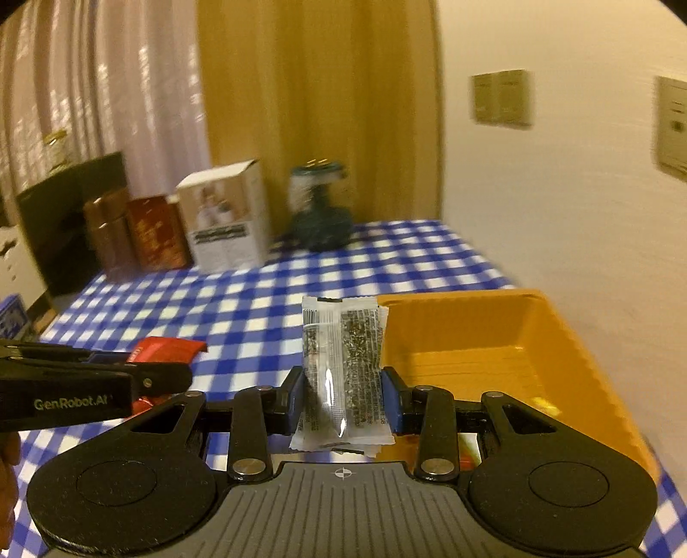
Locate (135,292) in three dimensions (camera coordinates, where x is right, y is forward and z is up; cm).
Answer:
(-41.5, 54.9, 0.9)

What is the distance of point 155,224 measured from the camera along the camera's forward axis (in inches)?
21.90

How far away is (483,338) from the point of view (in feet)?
1.16

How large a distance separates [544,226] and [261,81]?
58.1 centimetres

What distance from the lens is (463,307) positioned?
0.34 m

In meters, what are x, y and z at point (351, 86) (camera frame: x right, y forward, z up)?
(0.018, 0.562, 0.434)

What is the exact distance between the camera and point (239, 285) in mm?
540

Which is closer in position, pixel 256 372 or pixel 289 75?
pixel 256 372

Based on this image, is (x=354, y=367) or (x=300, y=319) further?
(x=300, y=319)

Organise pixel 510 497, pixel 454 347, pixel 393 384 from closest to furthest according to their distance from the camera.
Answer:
pixel 510 497
pixel 393 384
pixel 454 347

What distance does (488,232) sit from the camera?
1.763ft

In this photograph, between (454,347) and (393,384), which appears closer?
(393,384)

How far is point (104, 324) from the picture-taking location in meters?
0.46

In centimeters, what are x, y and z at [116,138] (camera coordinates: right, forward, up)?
(-115.0, 118.9, 80.7)

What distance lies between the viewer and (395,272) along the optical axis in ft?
1.75

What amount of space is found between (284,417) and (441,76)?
74.0 cm

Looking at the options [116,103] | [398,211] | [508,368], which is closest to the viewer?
[508,368]

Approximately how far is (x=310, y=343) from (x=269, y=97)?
60.4 centimetres

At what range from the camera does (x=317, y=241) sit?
1.994ft

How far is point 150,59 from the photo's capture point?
101.2 cm

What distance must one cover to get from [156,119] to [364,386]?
1.66 meters

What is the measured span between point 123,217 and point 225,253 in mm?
256

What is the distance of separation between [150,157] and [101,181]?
0.69 metres
